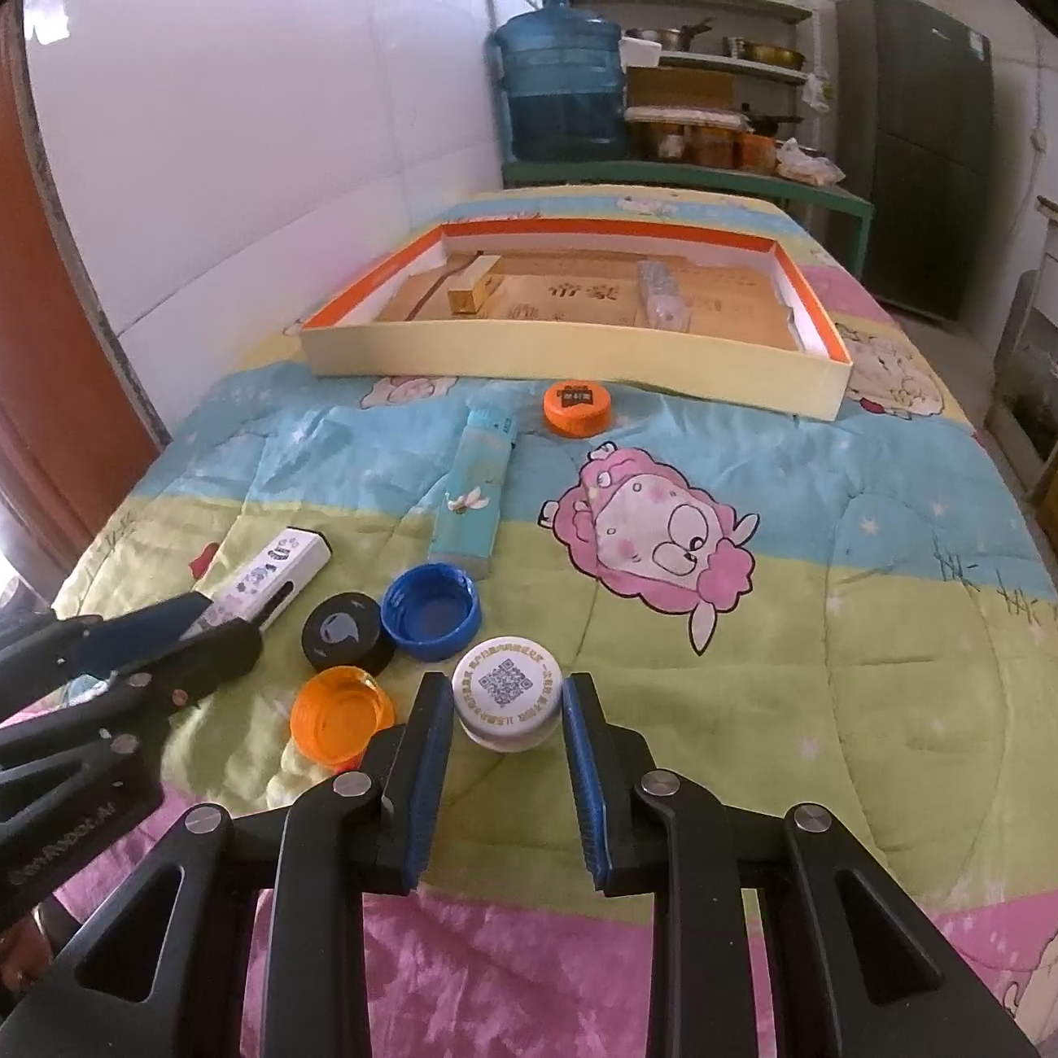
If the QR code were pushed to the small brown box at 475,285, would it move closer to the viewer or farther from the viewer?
farther

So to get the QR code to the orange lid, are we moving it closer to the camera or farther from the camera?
farther

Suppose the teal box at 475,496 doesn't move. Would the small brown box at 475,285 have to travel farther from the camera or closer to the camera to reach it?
closer

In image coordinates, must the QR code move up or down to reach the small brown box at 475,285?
up

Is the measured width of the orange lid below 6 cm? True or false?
true

